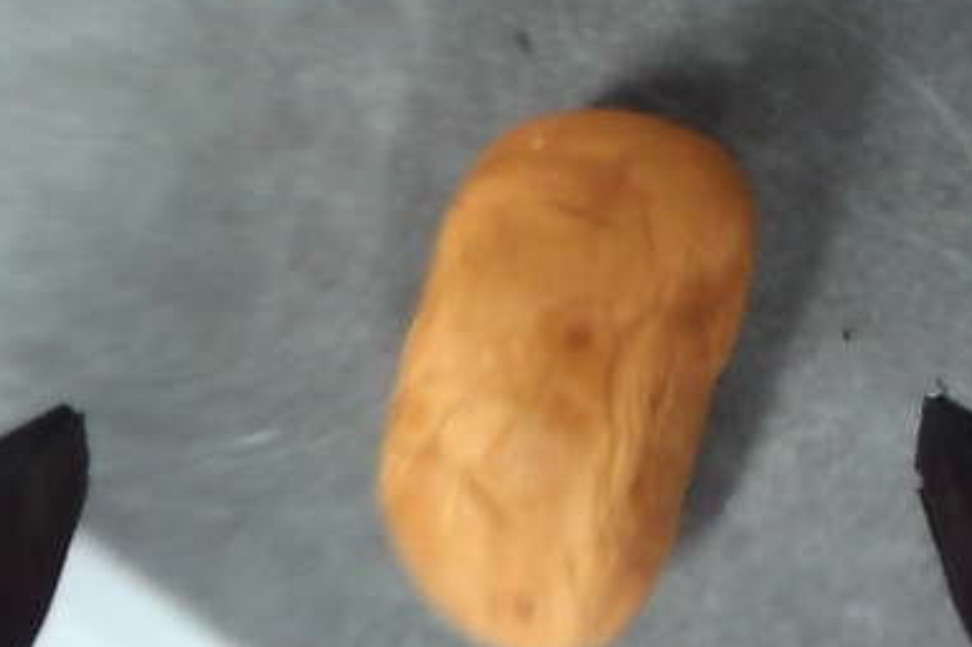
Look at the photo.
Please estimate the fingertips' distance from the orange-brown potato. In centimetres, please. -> About 4.6cm
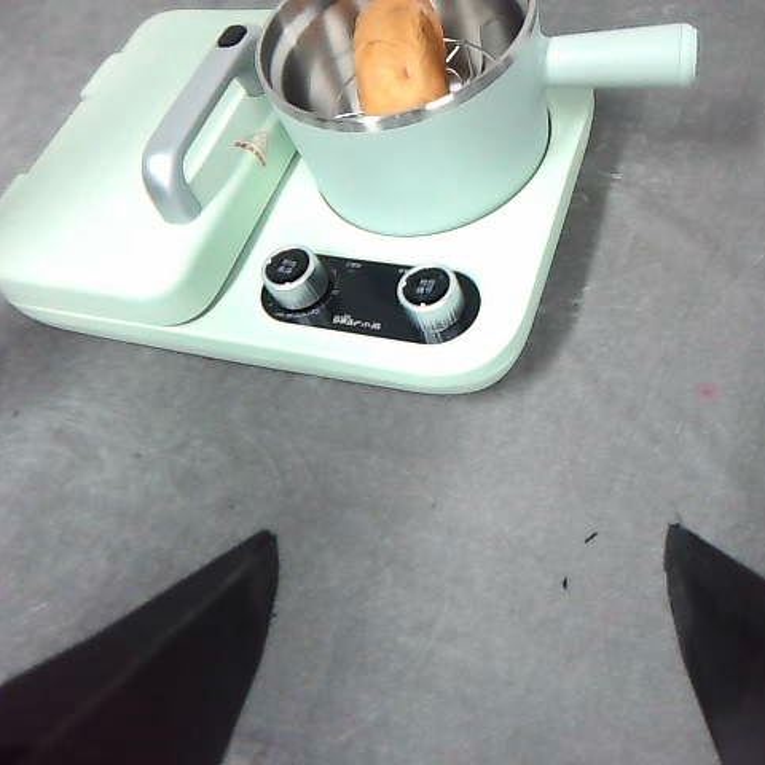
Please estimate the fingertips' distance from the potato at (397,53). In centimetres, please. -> About 33.5cm
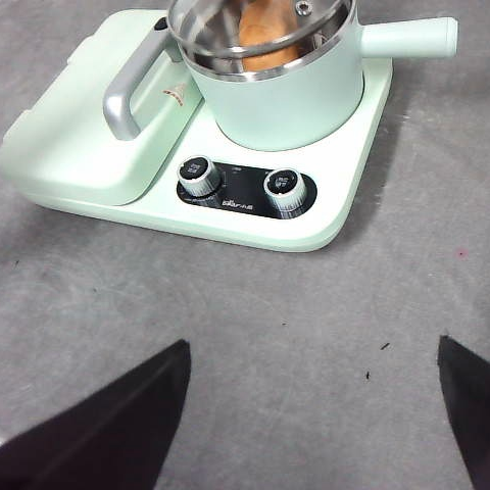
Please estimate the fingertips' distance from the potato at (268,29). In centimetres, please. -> About 33.5cm
